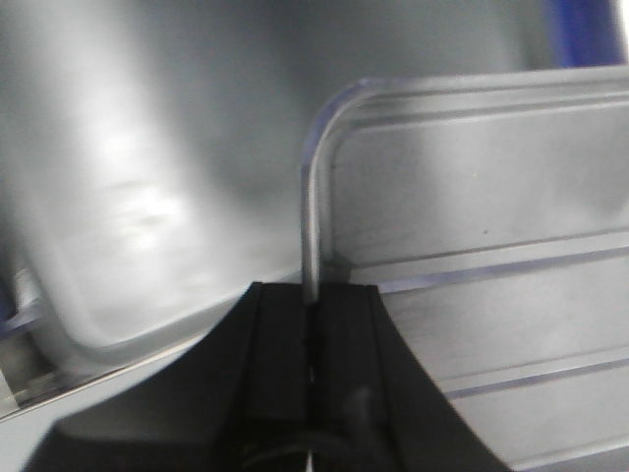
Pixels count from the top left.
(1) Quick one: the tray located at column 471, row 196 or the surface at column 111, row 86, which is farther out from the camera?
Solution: Of the pair the surface at column 111, row 86 and the tray located at column 471, row 196, the one farther out is the surface at column 111, row 86.
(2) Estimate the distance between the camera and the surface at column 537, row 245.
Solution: The distance between the camera and the surface at column 537, row 245 comes out to 14.7 centimetres.
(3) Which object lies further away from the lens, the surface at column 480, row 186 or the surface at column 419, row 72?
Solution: In terms of distance to the camera, between the surface at column 480, row 186 and the surface at column 419, row 72 the larger belongs to the surface at column 419, row 72.
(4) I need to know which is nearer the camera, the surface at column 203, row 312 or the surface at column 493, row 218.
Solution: Weighing the surface at column 203, row 312 against the surface at column 493, row 218 for camera distance, the nearer is the surface at column 493, row 218.
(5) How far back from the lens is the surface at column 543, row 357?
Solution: In camera coordinates, the surface at column 543, row 357 has a depth of 16.0 centimetres.
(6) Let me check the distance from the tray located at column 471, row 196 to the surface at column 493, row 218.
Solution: The surface at column 493, row 218 lies at a distance from the tray located at column 471, row 196 of about 1.1 centimetres.
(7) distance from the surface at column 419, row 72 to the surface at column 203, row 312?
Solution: The surface at column 419, row 72 and the surface at column 203, row 312 sit about 18.3 centimetres from each other.
